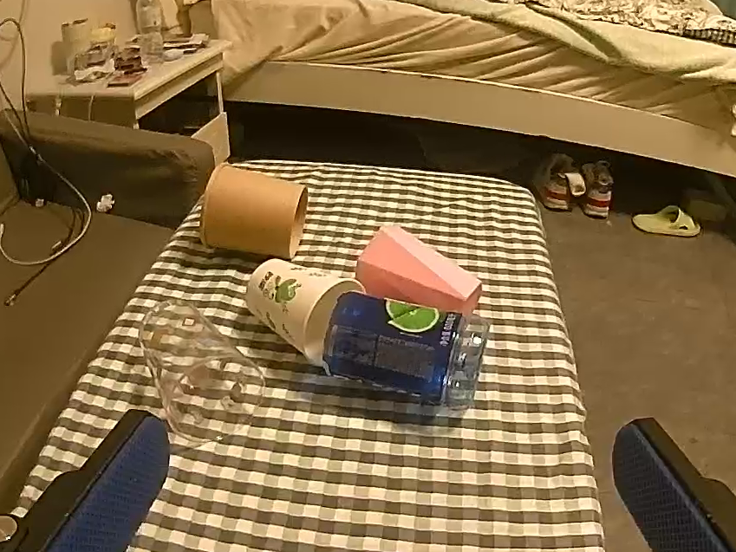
Q: Okay, and how long is the blue bottle at [425, 352]?
(A) 63 millimetres
(B) 107 millimetres
A: (B)
Q: If I'm looking through this camera, how far away is the brown paper cup at [251, 211]?
(A) 3160 millimetres
(B) 479 millimetres
(C) 898 millimetres
(D) 1685 millimetres
A: (B)
Q: Estimate the blue bottle at [425, 352]'s real width, not how big it looks in the image.
(A) 34 millimetres
(B) 61 millimetres
(C) 189 millimetres
(D) 107 millimetres
A: (B)
Q: Please determine how far apart the cluttered white nightstand at [179, 109] and the brown paper cup at [251, 211] are.
(A) 2102 millimetres
(B) 1124 millimetres
(C) 3928 millimetres
A: (B)
